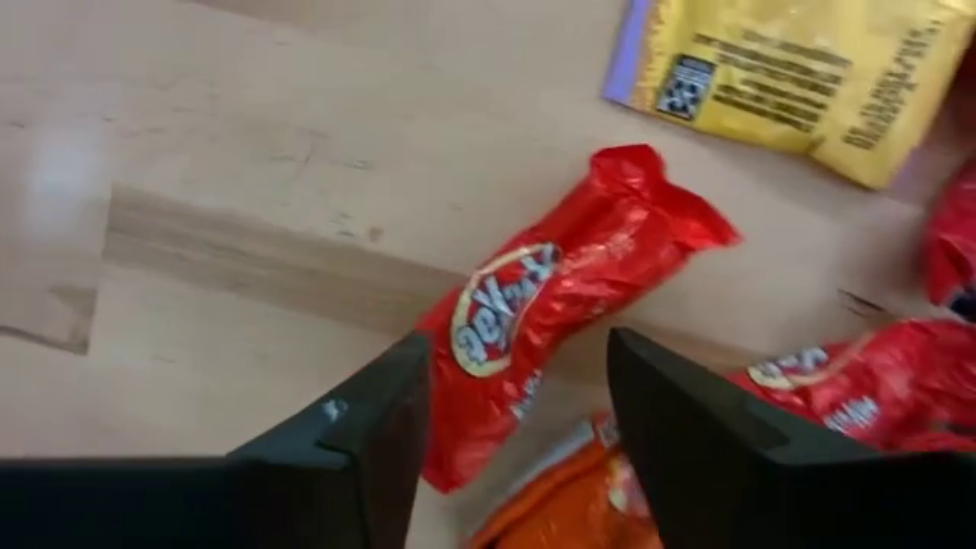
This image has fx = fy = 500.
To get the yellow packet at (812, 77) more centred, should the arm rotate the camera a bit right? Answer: yes
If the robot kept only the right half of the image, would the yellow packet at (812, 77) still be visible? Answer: yes
